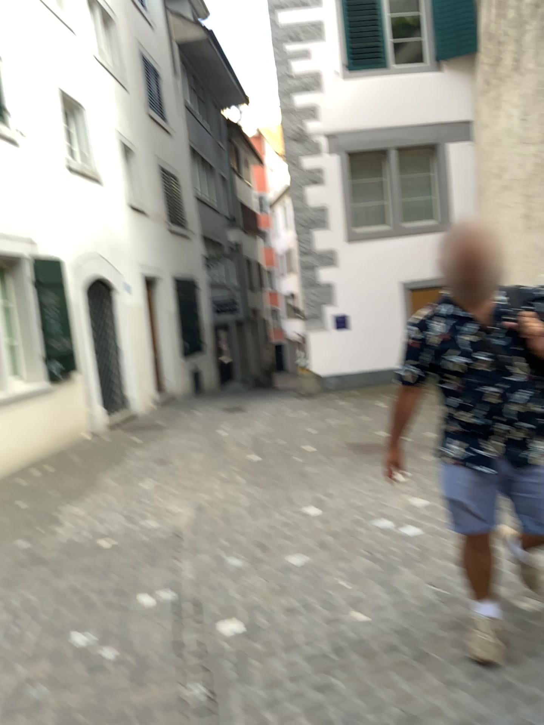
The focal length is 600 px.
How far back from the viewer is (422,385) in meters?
2.41

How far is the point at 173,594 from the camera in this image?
336cm

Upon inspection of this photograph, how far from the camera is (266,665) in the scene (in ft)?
8.22

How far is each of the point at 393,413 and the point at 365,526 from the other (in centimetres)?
158

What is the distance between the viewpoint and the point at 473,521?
226 cm

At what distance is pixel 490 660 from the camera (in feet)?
7.42

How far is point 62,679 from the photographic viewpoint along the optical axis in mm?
2580

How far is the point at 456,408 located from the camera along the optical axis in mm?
2311

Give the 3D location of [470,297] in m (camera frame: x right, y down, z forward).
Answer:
(0.76, -0.22, 2.30)

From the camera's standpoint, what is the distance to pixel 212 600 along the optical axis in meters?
3.20

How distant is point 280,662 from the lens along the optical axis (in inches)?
98.7

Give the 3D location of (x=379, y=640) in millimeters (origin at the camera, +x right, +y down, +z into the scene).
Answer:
(458, 1200, 2535)

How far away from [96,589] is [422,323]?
8.19 ft

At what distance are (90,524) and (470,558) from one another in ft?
10.0

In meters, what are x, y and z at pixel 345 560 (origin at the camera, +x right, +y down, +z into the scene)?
(0.42, 1.16, 3.39)

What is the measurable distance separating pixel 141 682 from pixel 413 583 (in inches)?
53.4
